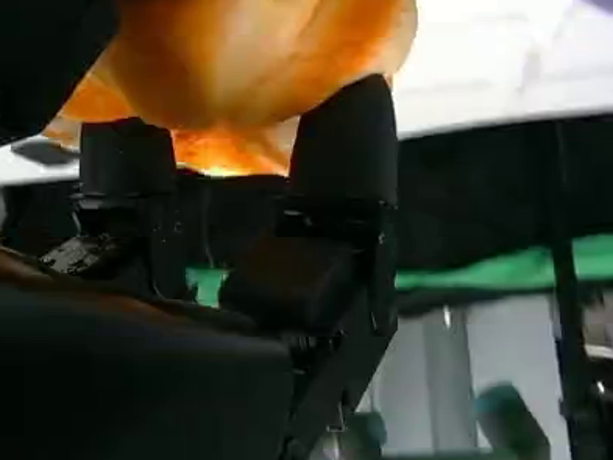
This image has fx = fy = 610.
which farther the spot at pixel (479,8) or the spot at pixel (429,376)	the spot at pixel (429,376)
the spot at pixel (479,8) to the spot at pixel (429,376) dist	143.0 centimeters
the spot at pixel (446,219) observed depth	77.0 centimeters
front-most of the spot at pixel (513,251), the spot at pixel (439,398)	the spot at pixel (513,251)
